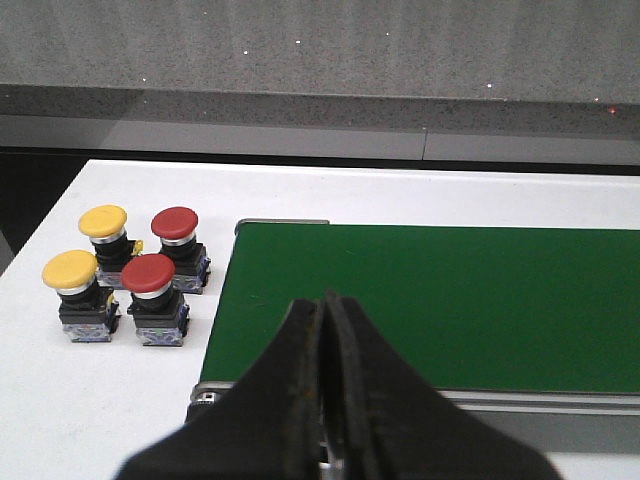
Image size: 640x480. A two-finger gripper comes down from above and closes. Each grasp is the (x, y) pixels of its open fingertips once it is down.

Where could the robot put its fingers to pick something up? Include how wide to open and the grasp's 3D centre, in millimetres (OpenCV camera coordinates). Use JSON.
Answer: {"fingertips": [[115, 311], [193, 284]], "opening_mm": 60, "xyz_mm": [-128, 62, 382]}

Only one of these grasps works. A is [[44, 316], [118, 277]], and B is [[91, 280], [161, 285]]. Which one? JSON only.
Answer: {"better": "A", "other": "finger_hits_object"}

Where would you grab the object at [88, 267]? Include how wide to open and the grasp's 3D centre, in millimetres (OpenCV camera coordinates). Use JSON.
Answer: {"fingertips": [[44, 293], [118, 294]], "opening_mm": 58, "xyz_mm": [-186, 60, 385]}

